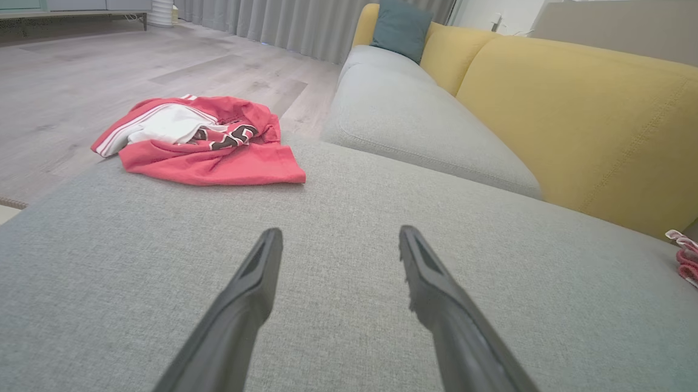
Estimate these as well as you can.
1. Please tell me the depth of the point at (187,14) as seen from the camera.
334.6 cm from the camera.
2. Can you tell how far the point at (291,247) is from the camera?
Around 25.7 cm.
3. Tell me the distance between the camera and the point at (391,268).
About 26.8 cm from the camera.
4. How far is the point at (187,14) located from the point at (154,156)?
401.5 cm
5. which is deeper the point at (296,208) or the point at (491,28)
The more distant is the point at (491,28).
